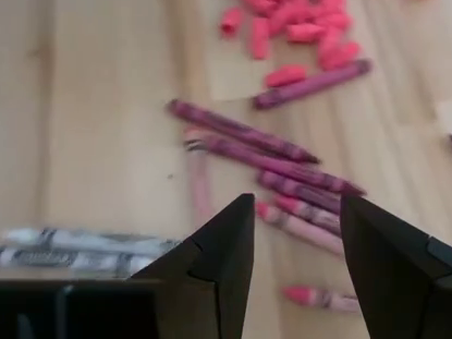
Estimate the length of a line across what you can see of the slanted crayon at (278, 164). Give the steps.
Real size ≈ 9.4 cm
Endpoints: (202, 139), (362, 193)
Size in the image = √((362 - 202)² + (193 - 139)²) = 169 px
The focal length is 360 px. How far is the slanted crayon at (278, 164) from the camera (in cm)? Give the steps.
Distance from the camera = focal length · real size / size in the image = 360 · 9.4 / 169 = 20.0 cm
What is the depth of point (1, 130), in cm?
19.4
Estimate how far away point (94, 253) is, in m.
0.170
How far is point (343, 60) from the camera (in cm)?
22.2
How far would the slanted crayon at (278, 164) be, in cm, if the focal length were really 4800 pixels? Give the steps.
Distance from the camera = focal length · real size / size in the image = 4800 · 9.4 / 169 = 267.0 cm
